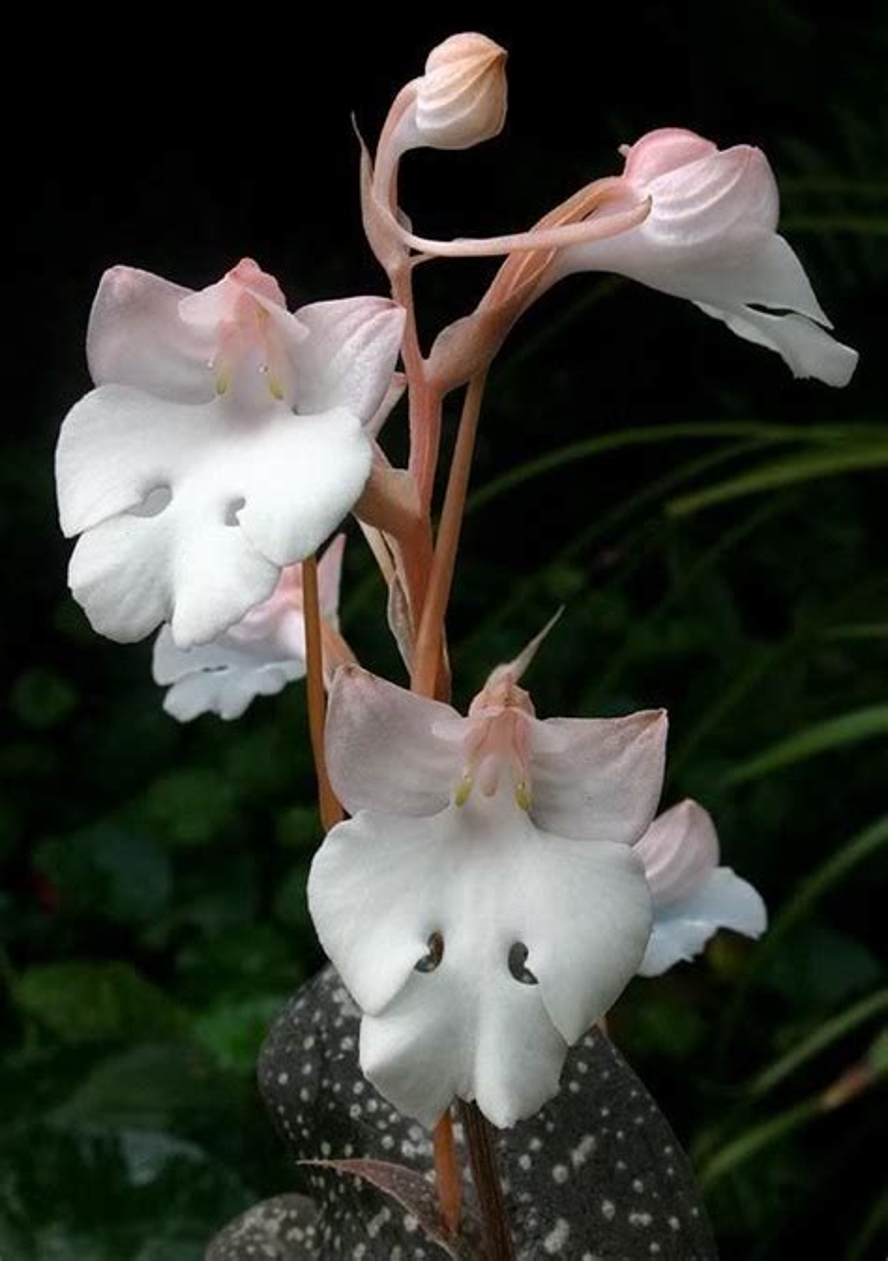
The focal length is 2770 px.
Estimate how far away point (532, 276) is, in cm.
24.4
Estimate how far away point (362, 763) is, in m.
0.232
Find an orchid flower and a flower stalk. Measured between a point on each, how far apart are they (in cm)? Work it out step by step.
Orchid flower: pixel (482, 885), depth ≈ 23.1 cm
Flower stalk: pixel (317, 692), depth ≈ 25.3 cm
Difference in the image plane ≈ 2.1 cm
Depth difference = 25.3 - 23.1 = 2.2 cm
Total distance = √(difference in the image plane² + depth difference²) = √(2.1² + 2.2²) = 3.0 cm
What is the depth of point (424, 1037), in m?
0.224
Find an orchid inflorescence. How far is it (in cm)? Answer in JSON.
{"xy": [276, 469], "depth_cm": 22.3}
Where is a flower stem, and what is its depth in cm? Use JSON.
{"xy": [446, 546], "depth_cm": 24.4}
